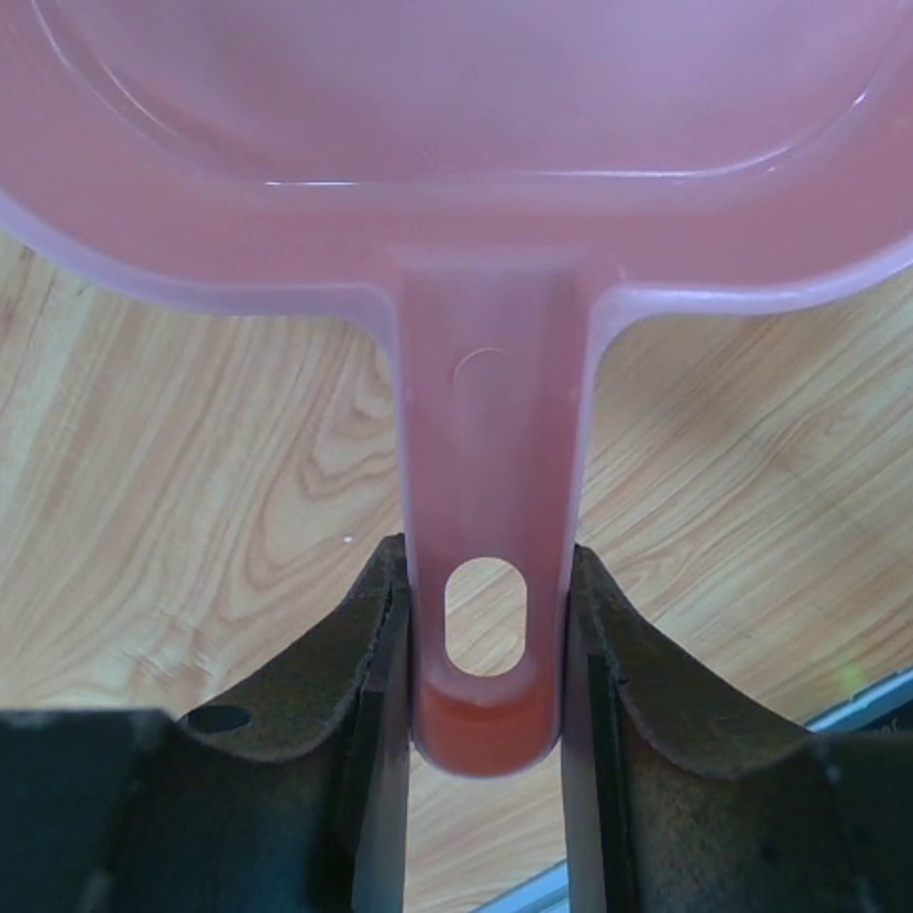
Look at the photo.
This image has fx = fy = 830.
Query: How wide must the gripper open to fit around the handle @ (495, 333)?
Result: 2.4 centimeters
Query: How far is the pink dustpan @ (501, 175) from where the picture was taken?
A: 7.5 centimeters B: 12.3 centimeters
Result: B: 12.3 centimeters
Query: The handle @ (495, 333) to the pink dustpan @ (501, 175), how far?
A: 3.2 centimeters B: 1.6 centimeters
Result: A: 3.2 centimeters
